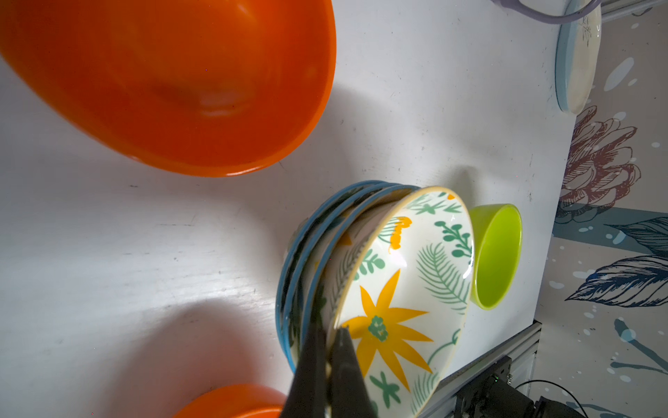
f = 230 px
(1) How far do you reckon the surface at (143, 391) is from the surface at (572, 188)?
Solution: Around 85.3 centimeters.
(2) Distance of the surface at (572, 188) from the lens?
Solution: Around 58.3 centimeters.
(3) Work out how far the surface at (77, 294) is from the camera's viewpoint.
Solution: Around 11.6 centimeters.
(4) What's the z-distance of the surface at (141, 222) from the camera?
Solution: Around 12.6 centimeters.
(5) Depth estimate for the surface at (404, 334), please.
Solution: Around 15.9 centimeters.
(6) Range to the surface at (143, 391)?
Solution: Around 13.7 centimeters.
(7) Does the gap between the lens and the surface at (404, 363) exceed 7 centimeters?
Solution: Yep.
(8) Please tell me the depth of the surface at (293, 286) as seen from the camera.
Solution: Around 10.3 centimeters.
